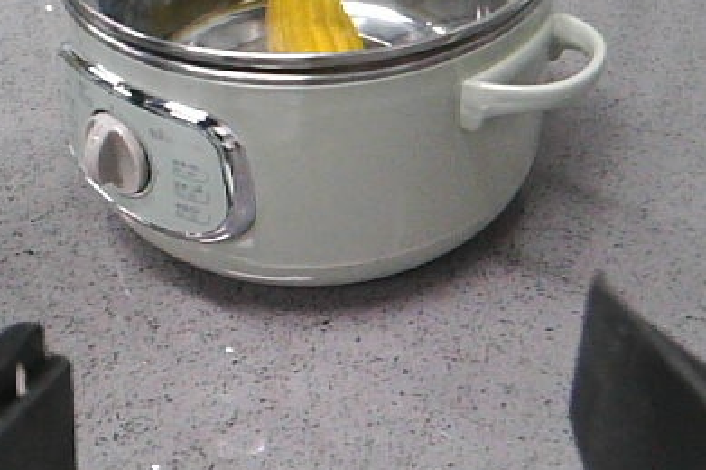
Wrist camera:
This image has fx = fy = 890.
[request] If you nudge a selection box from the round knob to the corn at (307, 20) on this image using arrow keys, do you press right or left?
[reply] right
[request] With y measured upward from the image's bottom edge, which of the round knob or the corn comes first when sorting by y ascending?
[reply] the round knob
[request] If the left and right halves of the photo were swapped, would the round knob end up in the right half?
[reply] yes
